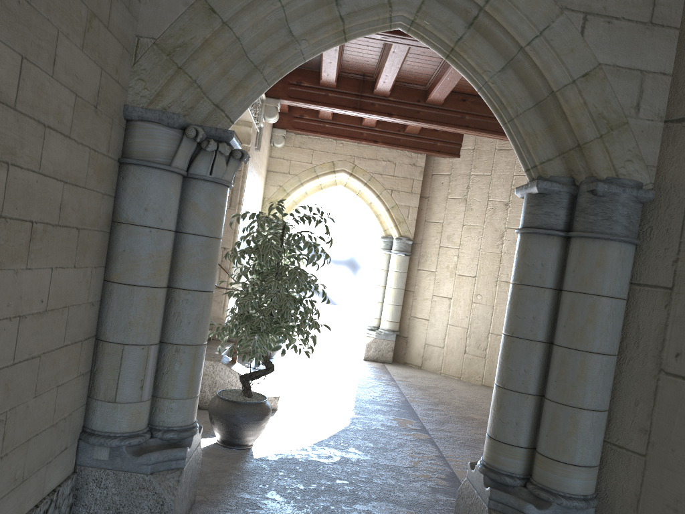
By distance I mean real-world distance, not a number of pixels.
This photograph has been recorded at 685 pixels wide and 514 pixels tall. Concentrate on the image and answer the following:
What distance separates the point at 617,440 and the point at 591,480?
206mm

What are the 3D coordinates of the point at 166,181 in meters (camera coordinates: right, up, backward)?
(-0.69, 0.40, -2.32)

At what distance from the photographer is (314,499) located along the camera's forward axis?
10.3 ft

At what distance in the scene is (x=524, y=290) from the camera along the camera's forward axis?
2.58 meters

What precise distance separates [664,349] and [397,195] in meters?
6.02

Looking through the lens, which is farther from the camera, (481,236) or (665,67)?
(481,236)

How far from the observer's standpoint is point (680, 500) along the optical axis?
88.4 inches

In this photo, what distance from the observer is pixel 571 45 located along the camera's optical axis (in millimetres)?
2369

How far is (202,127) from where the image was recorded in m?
2.43

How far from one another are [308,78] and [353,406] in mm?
3543

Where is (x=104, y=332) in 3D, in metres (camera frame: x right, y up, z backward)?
(-0.93, -0.19, -2.30)

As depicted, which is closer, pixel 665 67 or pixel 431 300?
pixel 665 67

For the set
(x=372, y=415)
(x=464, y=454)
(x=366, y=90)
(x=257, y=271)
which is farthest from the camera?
(x=366, y=90)

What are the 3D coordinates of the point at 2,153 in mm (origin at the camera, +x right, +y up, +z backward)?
(-845, 325, -1473)

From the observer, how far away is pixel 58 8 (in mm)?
1646

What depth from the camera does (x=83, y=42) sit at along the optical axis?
1.83 meters

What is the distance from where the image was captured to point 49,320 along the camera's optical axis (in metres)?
1.89

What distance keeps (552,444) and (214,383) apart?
2.79 meters

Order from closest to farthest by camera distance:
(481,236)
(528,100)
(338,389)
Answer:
(528,100) < (338,389) < (481,236)

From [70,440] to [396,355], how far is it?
6543mm

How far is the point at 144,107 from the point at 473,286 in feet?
19.8

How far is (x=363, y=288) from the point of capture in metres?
10.1

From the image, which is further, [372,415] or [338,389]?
[338,389]
